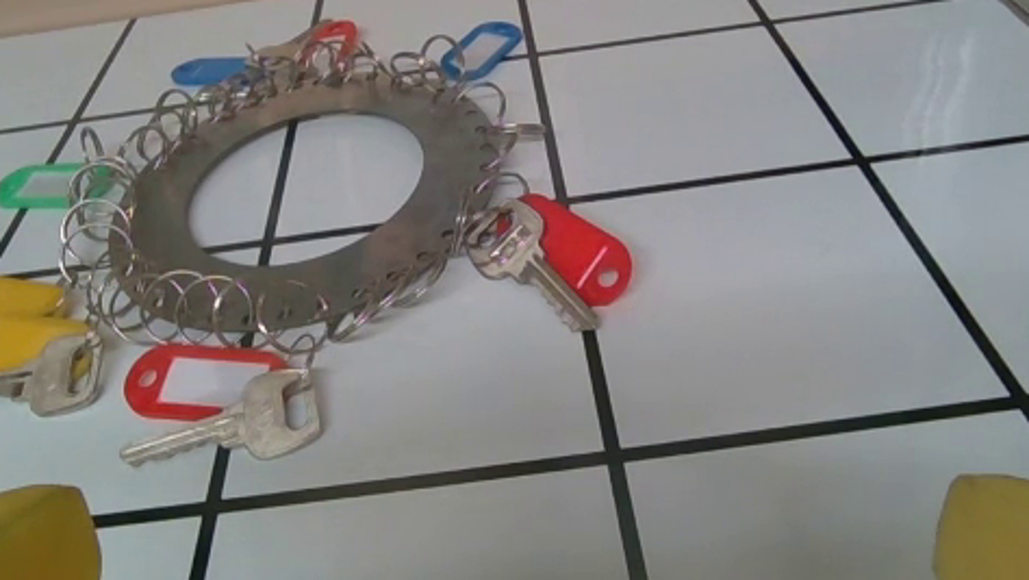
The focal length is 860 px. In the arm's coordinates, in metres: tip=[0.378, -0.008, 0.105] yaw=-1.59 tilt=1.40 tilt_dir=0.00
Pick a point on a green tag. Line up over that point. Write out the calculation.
Green tag: pixel (48, 187)
Going straight down, the gripper lands: below the image
Offset right in the image ≈ -0.186 m
Offset up in the image ≈ 0.215 m
Image right, in the arm's axes = (cos(yaw), sin(yaw)) = (cos(-1.59), sin(-1.59)) = (-0.019, -1.000)
Image up, in the arm's axes = (-sin(yaw), cos(yaw)) = (1.000, -0.019)
Move = offset right · image right + offset up · image up = -0.186 · (-0.019, -1.000) + 0.215 · (1.000, -0.019) = (0.219, 0.182) m
New position = tip + move = (0.378, -0.008) + (0.219, 0.182) = (0.597, 0.174) m
Length of the move = √(0.219² + 0.182²) = 0.285 m
Lined up to begin with (within 0.02 m)? 0.285 ≥ 0.02, so no
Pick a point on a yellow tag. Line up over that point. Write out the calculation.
Yellow tag: pixel (5, 305)
Going straight down, the gripper lands: below the image
Offset right in the image ≈ -0.173 m
Offset up in the image ≈ 0.150 m
Image right, in the arm's axes = (cos(yaw), sin(yaw)) = (cos(-1.59), sin(-1.59)) = (-0.019, -1.000)
Image up, in the arm's axes = (-sin(yaw), cos(yaw)) = (1.000, -0.019)
Move = offset right · image right + offset up · image up = -0.173 · (-0.019, -1.000) + 0.150 · (1.000, -0.019) = (0.153, 0.170) m
New position = tip + move = (0.378, -0.008) + (0.153, 0.170) = (0.531, 0.162) m
Length of the move = √(0.153² + 0.170²) = 0.229 m
Lined up to begin with (within 0.02 m)? 0.229 ≥ 0.02, so no
